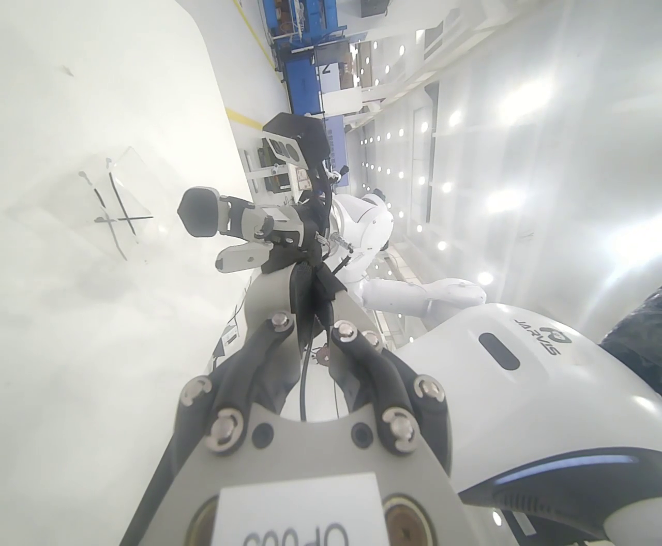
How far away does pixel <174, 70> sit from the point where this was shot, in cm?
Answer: 43.5 centimetres
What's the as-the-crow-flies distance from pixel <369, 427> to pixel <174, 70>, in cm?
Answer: 62.9 centimetres
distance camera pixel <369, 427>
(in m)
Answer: 0.063 metres
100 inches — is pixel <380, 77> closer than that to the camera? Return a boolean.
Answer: False
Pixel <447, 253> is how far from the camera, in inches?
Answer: 199.8 inches
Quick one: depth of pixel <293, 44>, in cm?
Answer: 444.1 centimetres
